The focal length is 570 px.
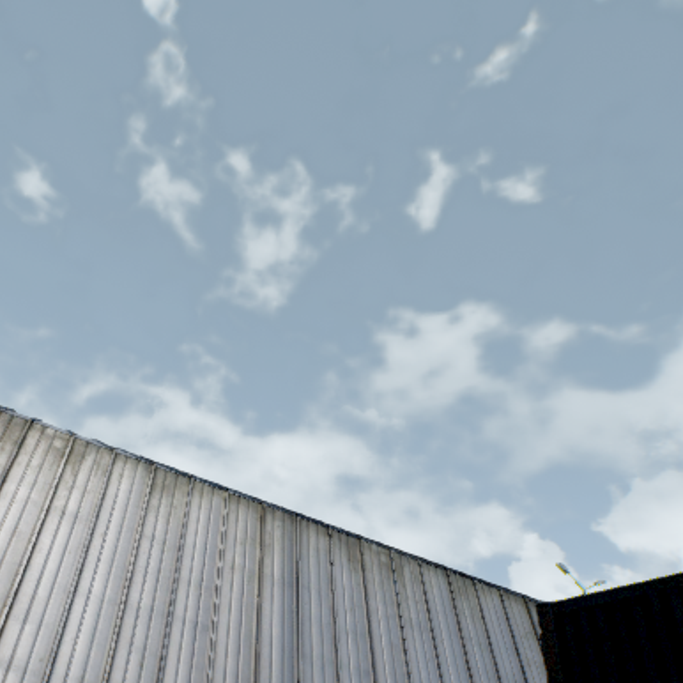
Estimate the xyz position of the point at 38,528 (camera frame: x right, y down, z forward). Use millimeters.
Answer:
(-8612, 5342, 14626)

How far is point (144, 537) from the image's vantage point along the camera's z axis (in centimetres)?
1655

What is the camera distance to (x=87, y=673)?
12.9 metres

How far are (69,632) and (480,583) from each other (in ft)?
56.5

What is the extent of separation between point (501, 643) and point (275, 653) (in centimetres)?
1056

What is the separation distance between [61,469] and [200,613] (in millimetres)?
6173

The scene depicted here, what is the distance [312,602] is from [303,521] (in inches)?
125

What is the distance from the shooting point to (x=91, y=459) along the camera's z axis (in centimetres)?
1739

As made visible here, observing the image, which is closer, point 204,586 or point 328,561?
point 204,586

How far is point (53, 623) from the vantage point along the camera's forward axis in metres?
13.2

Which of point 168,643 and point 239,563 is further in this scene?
point 239,563

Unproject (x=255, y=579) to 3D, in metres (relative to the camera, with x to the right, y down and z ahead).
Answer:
(-2.85, 7.92, 17.88)

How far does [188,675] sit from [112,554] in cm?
401

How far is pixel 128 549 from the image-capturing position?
15.9 m

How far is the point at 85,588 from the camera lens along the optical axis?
1436cm

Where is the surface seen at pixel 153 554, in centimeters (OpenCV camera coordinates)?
(-580, 662, 1630)

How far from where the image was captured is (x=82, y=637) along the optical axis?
13.4m

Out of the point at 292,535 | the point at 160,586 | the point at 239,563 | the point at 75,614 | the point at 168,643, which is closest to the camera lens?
the point at 75,614

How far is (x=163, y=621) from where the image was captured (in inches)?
591

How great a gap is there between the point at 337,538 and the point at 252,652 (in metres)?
6.14

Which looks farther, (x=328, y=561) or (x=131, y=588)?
(x=328, y=561)

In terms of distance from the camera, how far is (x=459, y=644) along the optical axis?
69.4 feet

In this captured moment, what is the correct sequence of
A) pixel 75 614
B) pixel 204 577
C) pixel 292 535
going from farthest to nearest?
pixel 292 535, pixel 204 577, pixel 75 614
